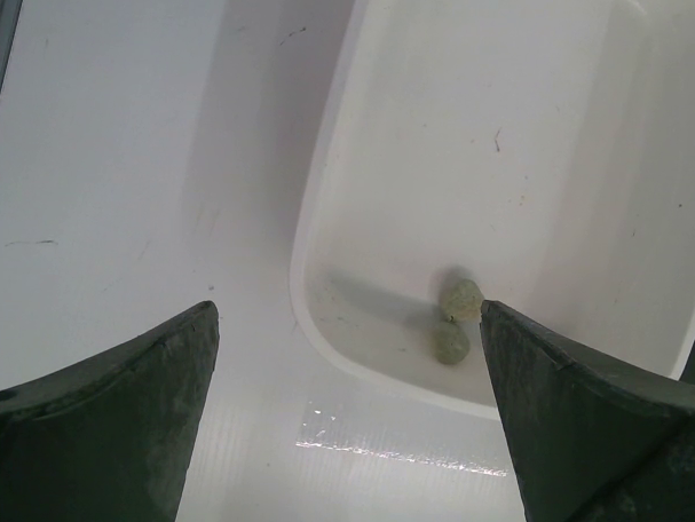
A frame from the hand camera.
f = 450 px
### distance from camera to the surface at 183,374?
4.7 inches.

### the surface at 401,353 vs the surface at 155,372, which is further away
The surface at 401,353.

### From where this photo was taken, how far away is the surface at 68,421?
2.8 inches.

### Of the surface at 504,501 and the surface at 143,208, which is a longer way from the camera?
The surface at 504,501.

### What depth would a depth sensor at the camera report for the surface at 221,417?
12.8 inches.

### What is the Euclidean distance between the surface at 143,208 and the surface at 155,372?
9.2 inches.

